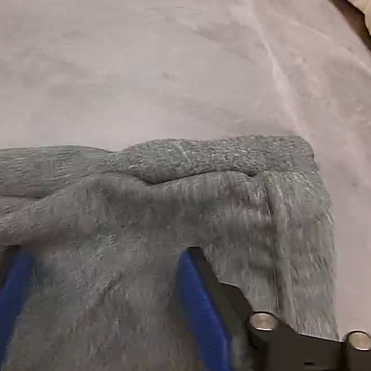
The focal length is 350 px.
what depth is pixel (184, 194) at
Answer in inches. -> 6.0 inches
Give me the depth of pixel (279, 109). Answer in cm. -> 23.1 centimetres
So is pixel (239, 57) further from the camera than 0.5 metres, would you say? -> no
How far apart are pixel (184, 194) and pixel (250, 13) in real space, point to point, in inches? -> 8.0 inches
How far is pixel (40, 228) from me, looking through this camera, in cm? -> 13.2 centimetres
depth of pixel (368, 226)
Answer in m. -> 0.215 metres
